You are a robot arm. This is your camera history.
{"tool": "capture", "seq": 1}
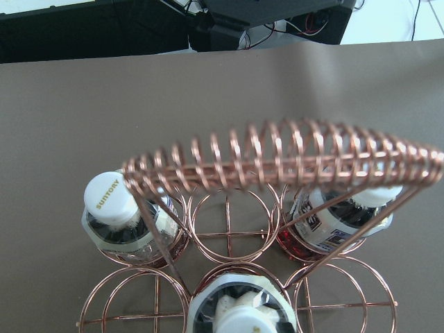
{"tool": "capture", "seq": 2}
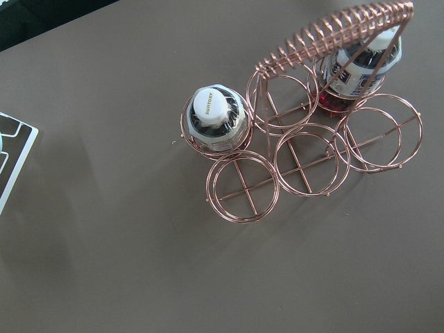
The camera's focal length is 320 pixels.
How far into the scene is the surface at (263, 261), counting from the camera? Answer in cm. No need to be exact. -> 48 cm.
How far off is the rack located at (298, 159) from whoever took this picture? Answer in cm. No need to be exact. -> 49 cm.
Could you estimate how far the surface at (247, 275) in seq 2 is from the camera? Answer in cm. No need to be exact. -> 48 cm.
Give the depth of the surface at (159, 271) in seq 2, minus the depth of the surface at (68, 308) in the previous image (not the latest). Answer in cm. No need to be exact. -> 14 cm.
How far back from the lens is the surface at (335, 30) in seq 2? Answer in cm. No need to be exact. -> 18 cm.
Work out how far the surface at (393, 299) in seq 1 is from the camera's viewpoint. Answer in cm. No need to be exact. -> 36 cm.
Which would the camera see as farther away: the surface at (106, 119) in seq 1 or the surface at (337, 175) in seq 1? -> The surface at (106, 119) in seq 1.
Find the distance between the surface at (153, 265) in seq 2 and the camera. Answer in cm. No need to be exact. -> 50 cm.
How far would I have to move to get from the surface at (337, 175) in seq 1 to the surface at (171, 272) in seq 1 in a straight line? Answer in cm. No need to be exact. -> 29 cm.
